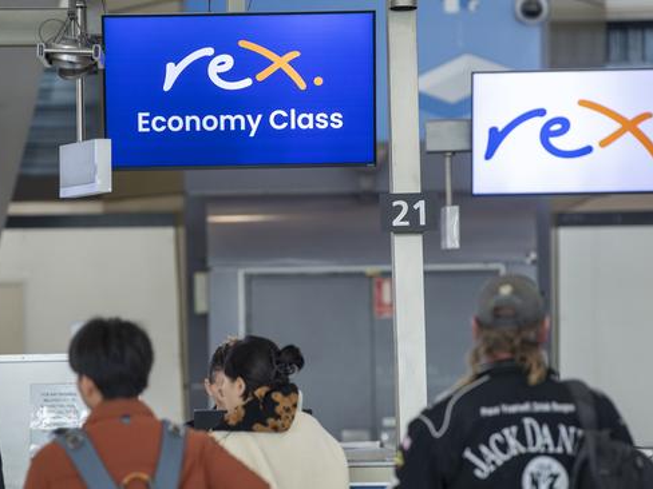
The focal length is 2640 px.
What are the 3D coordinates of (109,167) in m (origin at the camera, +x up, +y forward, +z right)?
(0.31, 10.48, -0.87)

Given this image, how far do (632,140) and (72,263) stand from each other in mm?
7863

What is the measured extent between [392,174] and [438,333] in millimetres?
6658

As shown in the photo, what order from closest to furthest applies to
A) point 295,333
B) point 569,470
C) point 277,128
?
point 569,470 < point 277,128 < point 295,333

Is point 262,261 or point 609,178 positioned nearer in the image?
point 609,178

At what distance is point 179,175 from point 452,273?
6.43 ft

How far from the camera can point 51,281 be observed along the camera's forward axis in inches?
749

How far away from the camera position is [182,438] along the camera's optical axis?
18.1 feet

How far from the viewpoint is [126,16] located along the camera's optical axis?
11086 mm

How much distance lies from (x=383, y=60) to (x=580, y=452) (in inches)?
463

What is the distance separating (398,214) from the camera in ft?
35.2

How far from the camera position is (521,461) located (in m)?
5.87

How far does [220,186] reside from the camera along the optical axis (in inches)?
695

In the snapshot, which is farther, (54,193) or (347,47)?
(54,193)

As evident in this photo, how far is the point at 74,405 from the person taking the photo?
10.3 metres

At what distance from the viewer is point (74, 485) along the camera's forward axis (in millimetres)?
5404

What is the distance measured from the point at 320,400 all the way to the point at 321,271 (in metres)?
0.89

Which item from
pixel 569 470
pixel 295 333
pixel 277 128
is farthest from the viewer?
pixel 295 333

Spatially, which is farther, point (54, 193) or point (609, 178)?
point (54, 193)

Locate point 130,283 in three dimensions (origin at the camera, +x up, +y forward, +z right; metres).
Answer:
(-0.29, 19.03, -1.42)

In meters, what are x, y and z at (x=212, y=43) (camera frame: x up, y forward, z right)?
(0.86, 11.19, -0.49)

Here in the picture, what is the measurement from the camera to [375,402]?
56.6ft

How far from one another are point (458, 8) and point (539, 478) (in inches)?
479
